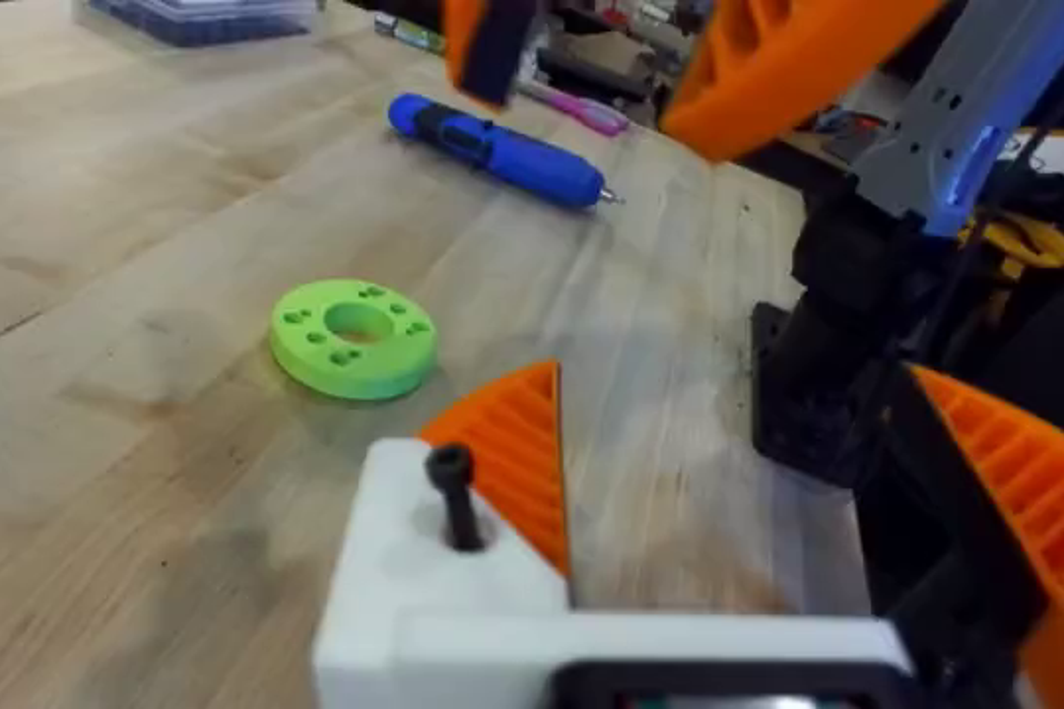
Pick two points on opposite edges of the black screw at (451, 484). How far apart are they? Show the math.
True span ~ 2.2 cm
Edges: (445, 444), (462, 551)
Span in pixels = sqrt((462 - 445)**2 + (551 - 444)**2) = 108 px
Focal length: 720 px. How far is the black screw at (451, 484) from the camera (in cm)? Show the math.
Depth = focal length * true span / span in pixels = 720 * 2.2 / 108 = 14.7 cm
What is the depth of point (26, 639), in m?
0.24
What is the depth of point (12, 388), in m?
0.31
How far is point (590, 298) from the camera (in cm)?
54.0
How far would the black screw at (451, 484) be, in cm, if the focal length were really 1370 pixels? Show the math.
Depth = focal length * true span / span in pixels = 1370 * 2.2 / 108 = 27.9 cm
